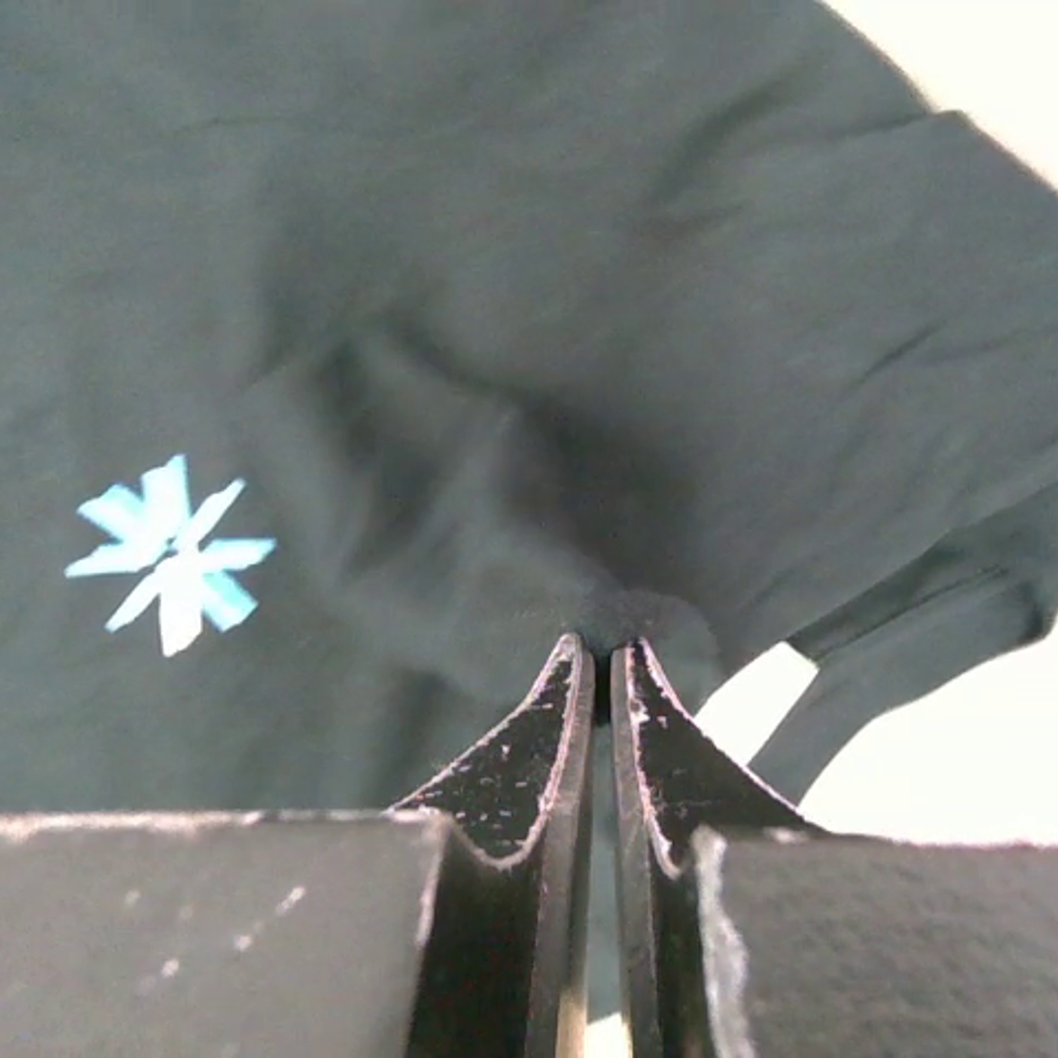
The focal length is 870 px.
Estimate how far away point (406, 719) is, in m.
0.263
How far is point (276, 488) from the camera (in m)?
0.248
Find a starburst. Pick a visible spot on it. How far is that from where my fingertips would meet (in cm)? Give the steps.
Where the fingertips would meet: pixel (606, 653), depth: about 14.9 cm
Starburst: pixel (170, 552), depth: about 25.3 cm
Forward = object depth - fingertip depth = 25.3 - 14.9 = 10.4 cm
Right of the fingertips: about -13.1 cm
Down from the fingertips: about -1.6 cm
Total distance = sqrt(forward^2 + right^2 + down^2) = sqrt(10.4^2 + (-13.1)^2 + (-1.6)^2) = 16.8 cm
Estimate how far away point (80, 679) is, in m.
0.263
